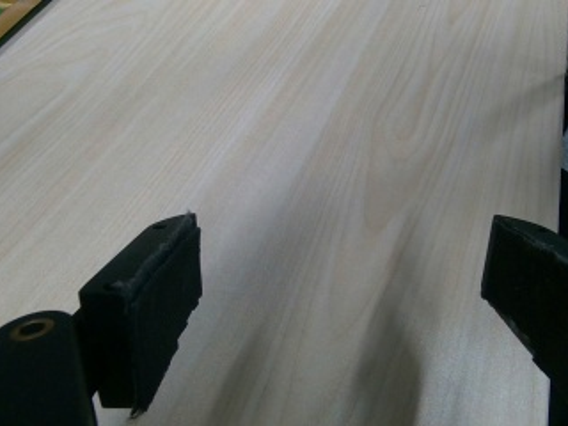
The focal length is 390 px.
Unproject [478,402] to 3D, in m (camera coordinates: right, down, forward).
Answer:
(0.061, 0.059, 0.115)

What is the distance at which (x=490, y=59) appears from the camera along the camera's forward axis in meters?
0.204

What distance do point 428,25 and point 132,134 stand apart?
0.175 m

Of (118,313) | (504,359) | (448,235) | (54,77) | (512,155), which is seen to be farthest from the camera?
(54,77)

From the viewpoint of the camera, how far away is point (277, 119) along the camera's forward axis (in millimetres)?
180

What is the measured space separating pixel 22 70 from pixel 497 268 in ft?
0.750

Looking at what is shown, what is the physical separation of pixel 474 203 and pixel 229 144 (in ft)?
0.352

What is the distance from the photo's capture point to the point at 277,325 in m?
0.129

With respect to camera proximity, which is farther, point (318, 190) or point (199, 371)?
point (318, 190)

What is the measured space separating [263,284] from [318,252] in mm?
23

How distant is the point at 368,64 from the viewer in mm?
201

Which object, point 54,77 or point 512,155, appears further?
point 54,77

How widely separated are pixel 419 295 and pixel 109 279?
0.341 ft

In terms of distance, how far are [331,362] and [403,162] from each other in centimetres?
9.1

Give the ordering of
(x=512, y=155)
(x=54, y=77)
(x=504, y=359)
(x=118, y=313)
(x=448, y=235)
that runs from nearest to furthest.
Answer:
1. (x=118, y=313)
2. (x=504, y=359)
3. (x=448, y=235)
4. (x=512, y=155)
5. (x=54, y=77)

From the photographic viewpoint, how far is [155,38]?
213 millimetres

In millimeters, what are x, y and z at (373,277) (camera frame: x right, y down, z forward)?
(33, 23, 138)

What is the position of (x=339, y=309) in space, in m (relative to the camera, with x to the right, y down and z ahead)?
(0.019, 0.033, 0.132)

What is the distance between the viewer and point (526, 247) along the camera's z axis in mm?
78

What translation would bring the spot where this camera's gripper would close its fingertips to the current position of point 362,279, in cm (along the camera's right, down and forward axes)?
(1.2, 1.6, 2.5)

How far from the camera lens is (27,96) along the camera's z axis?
18.9 cm

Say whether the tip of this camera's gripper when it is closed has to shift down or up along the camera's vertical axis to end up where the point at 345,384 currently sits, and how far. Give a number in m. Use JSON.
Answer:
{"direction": "down", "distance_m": 0.046}

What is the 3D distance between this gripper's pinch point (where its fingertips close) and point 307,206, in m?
0.043

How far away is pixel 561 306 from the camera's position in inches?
2.68

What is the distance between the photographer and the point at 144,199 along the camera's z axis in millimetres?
157

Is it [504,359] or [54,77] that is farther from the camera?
[54,77]

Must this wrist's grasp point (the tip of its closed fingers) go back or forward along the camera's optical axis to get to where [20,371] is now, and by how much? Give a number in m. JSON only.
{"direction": "back", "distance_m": 0.057}
